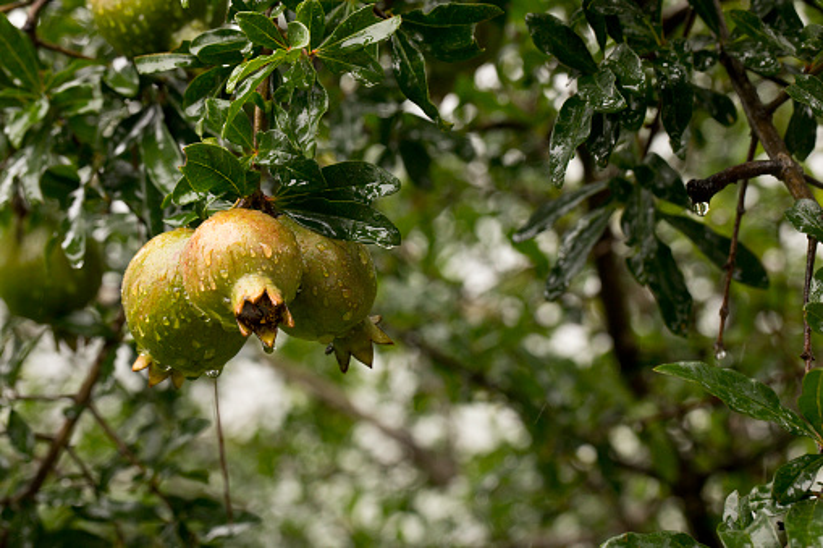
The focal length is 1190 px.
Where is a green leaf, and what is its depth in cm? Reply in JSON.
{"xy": [739, 395], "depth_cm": 47.2}
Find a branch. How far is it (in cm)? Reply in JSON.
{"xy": [76, 414], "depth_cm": 78.2}
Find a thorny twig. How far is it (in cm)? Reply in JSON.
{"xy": [733, 256], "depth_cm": 56.7}
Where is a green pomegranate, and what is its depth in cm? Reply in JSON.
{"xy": [172, 316], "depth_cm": 47.8}
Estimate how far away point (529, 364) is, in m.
1.056
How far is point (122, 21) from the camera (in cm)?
60.5
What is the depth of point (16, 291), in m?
0.742
